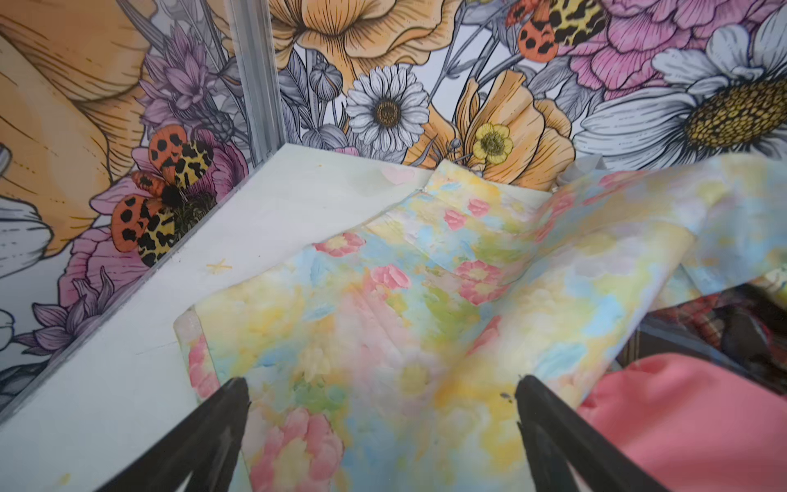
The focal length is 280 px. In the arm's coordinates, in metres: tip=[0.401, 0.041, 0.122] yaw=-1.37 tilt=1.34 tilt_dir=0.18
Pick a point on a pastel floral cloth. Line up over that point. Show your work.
Pastel floral cloth: pixel (404, 318)
Where the gripper would land: (369, 459)
Error right in the picture ≈ 0.026 m
Error up in the picture ≈ 0.086 m
Picture right, in the arm's axes = (cos(yaw), sin(yaw)) = (cos(-1.37), sin(-1.37)) = (0.199, -0.980)
Picture up, in the arm's axes = (-sin(yaw), cos(yaw)) = (0.980, 0.199)
Move = error right * picture right + error up * picture up = 0.026 * (0.199, -0.980) + 0.086 * (0.980, 0.199) = (0.089, -0.008) m
Goal = tip + move = (0.401, 0.041) + (0.089, -0.008) = (0.490, 0.033) m
Distance to move = sqrt(0.089^2 + (-0.008)^2) = 0.089 m
Lined up before moving (within 0.02 m)? 0.089 >= 0.02, so no
